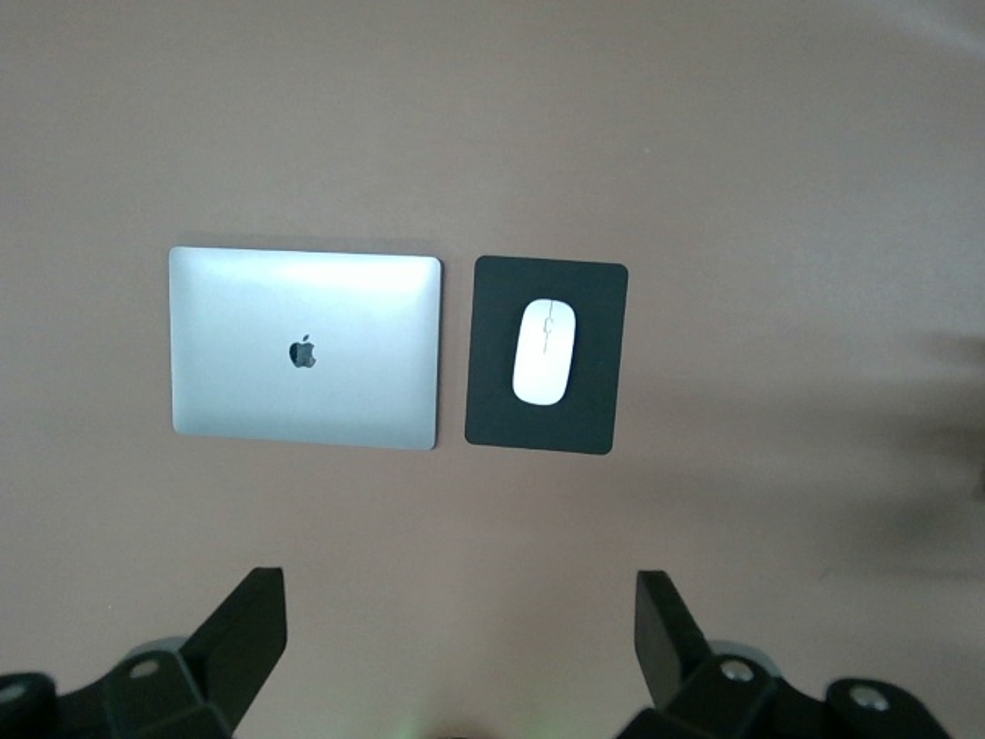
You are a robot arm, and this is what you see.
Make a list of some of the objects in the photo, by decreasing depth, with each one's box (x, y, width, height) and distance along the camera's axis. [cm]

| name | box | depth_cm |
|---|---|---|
| silver laptop | [169, 246, 273, 204] | 66.3 |
| black mouse pad | [465, 256, 163, 198] | 66.1 |
| white computer mouse | [513, 299, 63, 107] | 63.1 |

